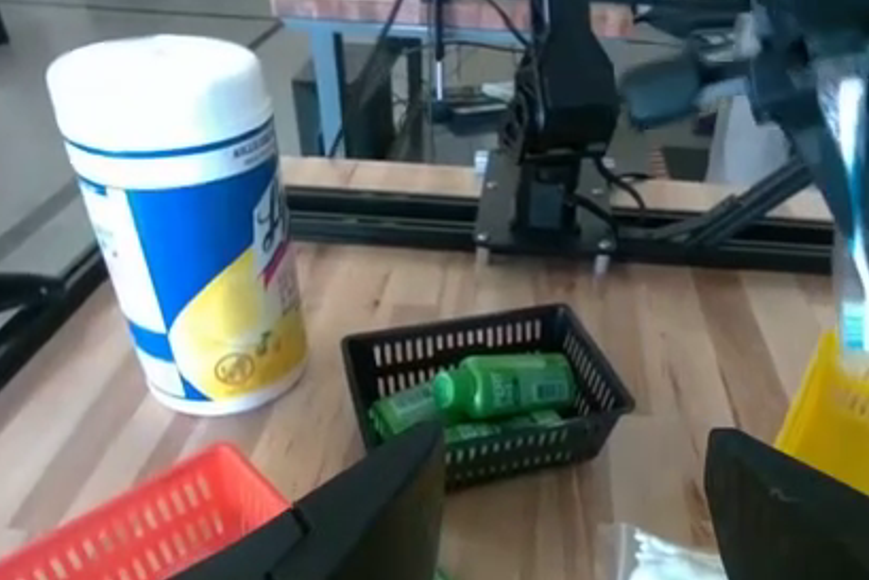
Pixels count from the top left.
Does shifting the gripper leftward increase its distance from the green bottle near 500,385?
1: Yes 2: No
2
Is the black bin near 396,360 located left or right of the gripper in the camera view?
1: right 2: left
2
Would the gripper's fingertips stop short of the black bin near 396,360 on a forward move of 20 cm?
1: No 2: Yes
2
